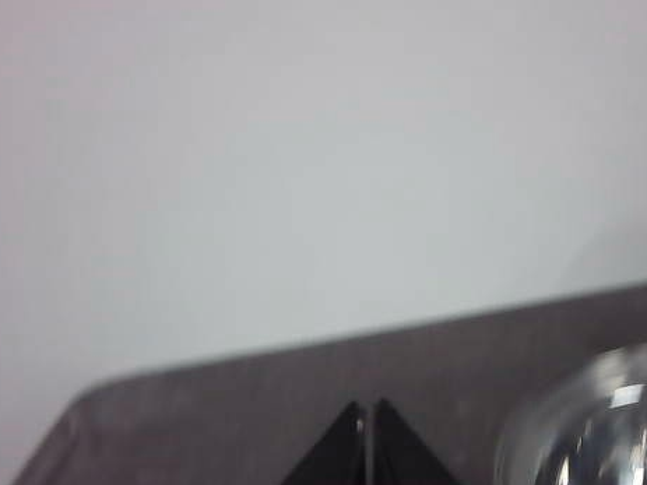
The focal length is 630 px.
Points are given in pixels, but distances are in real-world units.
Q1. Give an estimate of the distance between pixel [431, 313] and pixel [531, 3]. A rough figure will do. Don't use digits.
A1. Fifteen inches.

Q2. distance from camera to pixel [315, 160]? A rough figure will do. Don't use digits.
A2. Twenty-nine inches.

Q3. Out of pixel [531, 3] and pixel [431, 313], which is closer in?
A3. Pixel [531, 3].

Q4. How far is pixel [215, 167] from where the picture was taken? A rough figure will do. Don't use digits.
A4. Twenty-nine inches.

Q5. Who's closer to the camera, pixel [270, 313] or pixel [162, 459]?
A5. Pixel [162, 459].

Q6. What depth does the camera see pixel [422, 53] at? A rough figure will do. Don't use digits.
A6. Twenty-eight inches.

